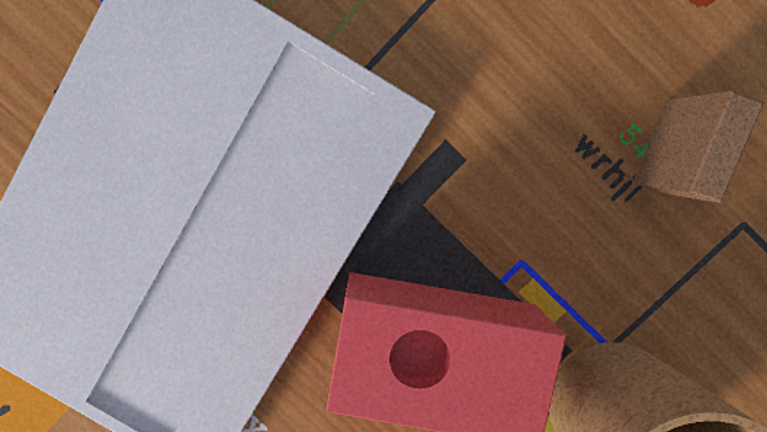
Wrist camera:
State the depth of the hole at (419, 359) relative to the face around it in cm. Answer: 1.2
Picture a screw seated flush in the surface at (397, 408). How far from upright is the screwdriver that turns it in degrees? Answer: 0
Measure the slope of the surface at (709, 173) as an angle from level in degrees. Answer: 1
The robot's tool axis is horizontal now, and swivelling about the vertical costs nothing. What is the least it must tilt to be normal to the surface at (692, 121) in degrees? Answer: 0
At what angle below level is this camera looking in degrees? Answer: 84
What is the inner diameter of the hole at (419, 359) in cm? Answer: 2.2
